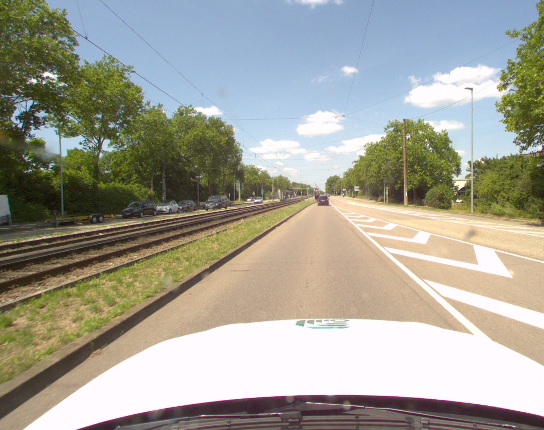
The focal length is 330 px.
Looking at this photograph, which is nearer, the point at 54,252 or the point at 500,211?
the point at 54,252

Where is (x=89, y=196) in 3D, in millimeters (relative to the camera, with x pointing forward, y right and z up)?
(34973, -17318, 1847)

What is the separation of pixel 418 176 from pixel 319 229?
1491 inches

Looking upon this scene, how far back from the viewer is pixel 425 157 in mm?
47790

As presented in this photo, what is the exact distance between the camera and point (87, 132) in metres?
37.2

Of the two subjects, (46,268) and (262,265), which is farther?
(46,268)

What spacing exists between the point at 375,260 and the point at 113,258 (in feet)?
21.3

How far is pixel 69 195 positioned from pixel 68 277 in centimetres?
3033

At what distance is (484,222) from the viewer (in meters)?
17.5

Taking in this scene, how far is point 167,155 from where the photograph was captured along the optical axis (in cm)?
4687

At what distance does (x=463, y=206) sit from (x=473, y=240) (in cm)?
3320

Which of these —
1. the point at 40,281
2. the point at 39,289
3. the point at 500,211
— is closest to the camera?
the point at 39,289

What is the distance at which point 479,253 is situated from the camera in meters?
8.06

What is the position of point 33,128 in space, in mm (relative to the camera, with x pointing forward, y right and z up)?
(29848, -19159, 7082)

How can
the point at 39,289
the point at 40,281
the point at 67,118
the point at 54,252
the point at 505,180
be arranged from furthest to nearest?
1. the point at 67,118
2. the point at 505,180
3. the point at 54,252
4. the point at 40,281
5. the point at 39,289

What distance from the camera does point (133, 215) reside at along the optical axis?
32.0 meters

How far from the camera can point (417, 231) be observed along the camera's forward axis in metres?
13.4

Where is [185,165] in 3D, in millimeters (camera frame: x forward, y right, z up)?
(54241, -13199, 7807)

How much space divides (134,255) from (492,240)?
11.0 meters

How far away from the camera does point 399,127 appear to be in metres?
51.9

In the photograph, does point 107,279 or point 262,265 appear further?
point 262,265

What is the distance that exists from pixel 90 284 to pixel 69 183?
31450 mm

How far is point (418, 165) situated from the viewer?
48323 millimetres
